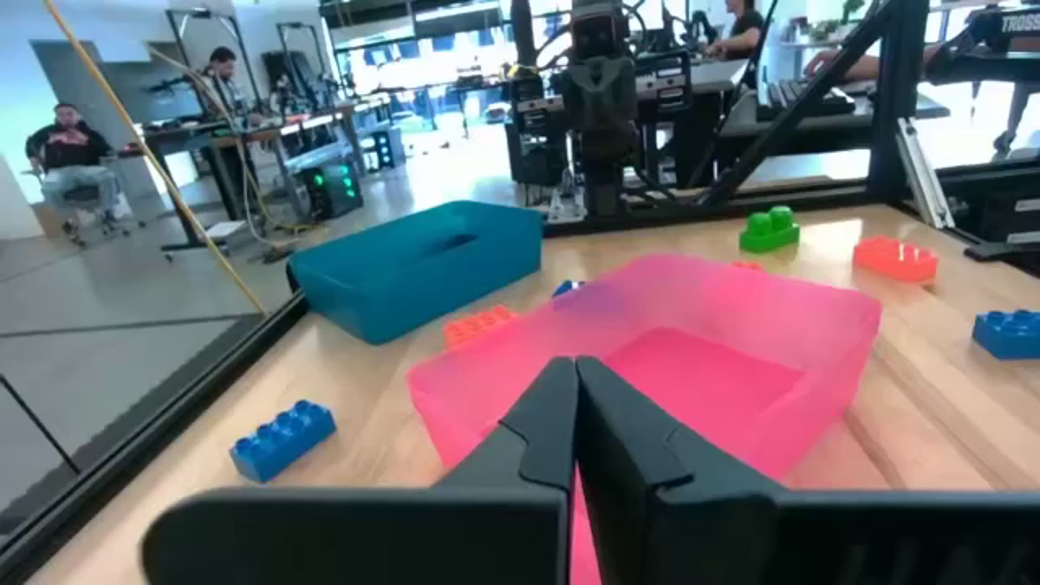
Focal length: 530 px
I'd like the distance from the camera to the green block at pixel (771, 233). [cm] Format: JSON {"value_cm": 58.5}
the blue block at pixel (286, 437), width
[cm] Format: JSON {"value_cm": 3.0}
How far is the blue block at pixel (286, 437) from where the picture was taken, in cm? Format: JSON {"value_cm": 36.4}
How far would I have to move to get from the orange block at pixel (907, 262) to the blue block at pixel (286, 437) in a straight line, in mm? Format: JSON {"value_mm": 543}
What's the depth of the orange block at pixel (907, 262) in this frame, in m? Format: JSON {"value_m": 0.476}
